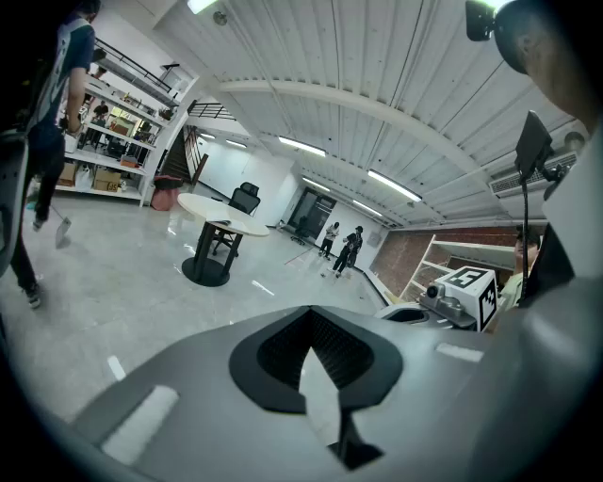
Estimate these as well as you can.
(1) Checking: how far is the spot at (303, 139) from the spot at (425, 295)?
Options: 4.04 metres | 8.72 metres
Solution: 4.04 metres
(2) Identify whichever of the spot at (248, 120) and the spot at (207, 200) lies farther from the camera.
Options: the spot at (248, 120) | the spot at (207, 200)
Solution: the spot at (248, 120)
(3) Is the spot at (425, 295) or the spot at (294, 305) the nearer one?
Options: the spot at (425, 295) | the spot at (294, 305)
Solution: the spot at (425, 295)
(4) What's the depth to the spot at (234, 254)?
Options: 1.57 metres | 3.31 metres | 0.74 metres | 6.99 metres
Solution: 1.57 metres
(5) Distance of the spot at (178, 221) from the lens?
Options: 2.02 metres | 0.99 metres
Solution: 2.02 metres
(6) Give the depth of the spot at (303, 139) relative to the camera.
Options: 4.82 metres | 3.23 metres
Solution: 3.23 metres
